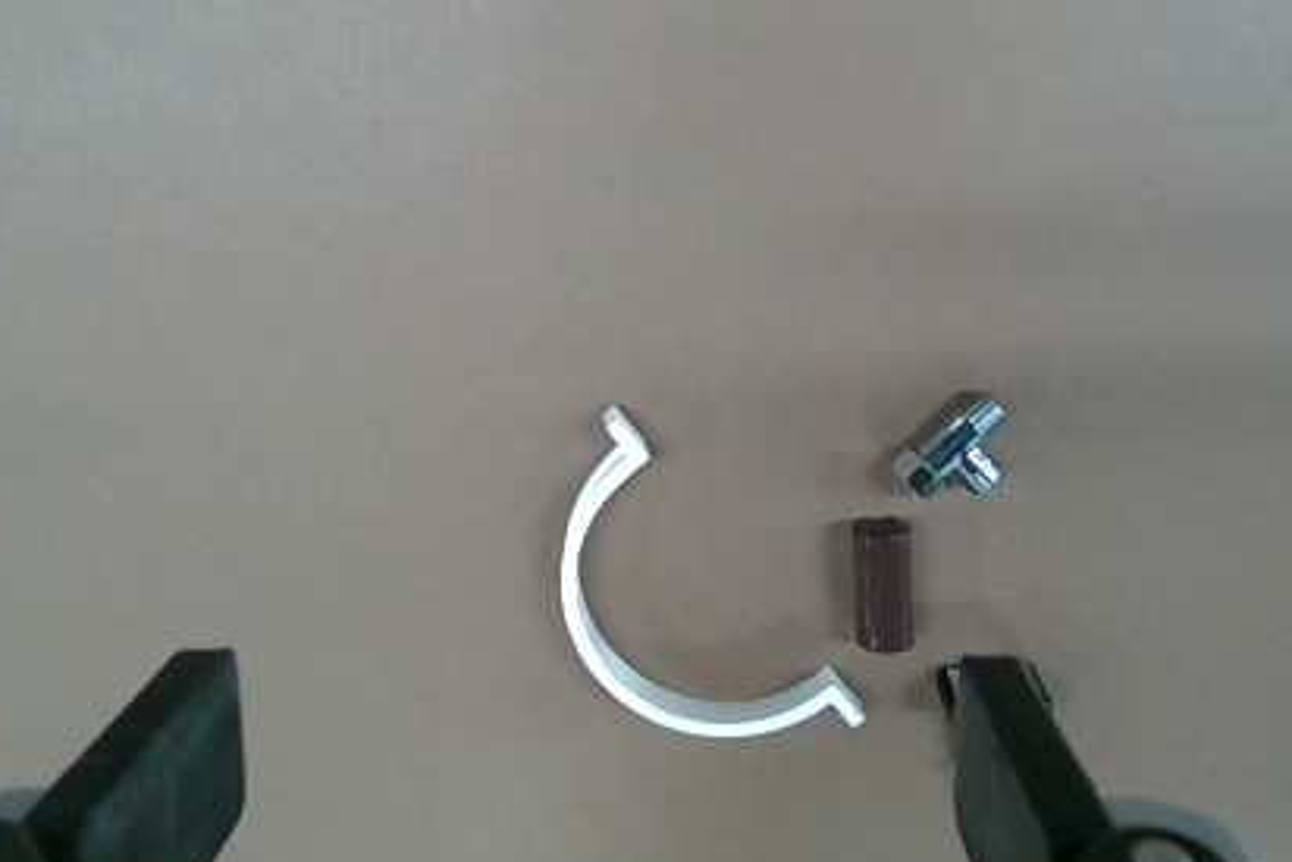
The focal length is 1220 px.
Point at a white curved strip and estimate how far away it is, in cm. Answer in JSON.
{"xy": [704, 719], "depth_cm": 60.6}
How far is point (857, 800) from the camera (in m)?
0.633
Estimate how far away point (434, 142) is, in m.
0.587
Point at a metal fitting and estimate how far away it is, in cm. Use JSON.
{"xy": [948, 456], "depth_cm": 59.1}
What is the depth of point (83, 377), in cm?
59.8
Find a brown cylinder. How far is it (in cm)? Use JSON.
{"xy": [885, 597], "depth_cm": 59.3}
